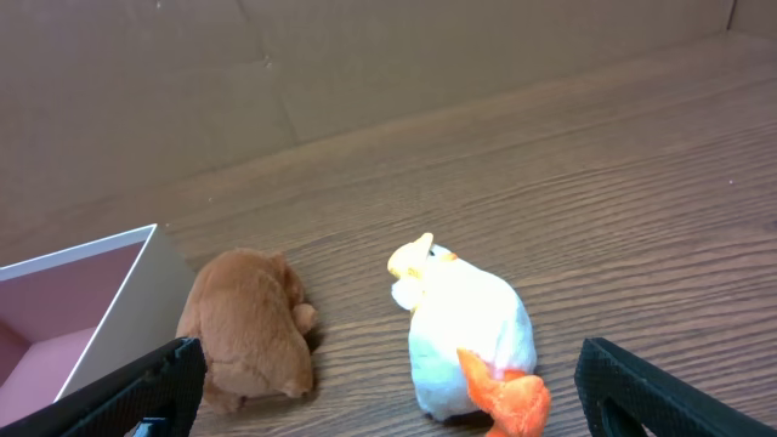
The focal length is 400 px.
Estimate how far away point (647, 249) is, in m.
0.302
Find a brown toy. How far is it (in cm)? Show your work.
Position in the image: (249, 319)
Endpoints: (218, 256), (275, 391)
Span in the image = sqrt((275 - 218)**2 + (391 - 256)**2) = 147 px
Real span ~ 9.8 cm
Distance = focal length * real span / span in the image = 400 * 9.8 / 147 = 26.7 cm
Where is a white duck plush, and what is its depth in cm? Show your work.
Position in the image: (463, 302)
Endpoints: (410, 332), (523, 305)
Span in the image = sqrt((523 - 410)**2 + (332 - 305)**2) = 116 px
Real span ~ 6.3 cm
Distance = focal length * real span / span in the image = 400 * 6.3 / 116 = 21.7 cm
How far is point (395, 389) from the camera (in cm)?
26.2
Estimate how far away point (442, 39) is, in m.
0.549
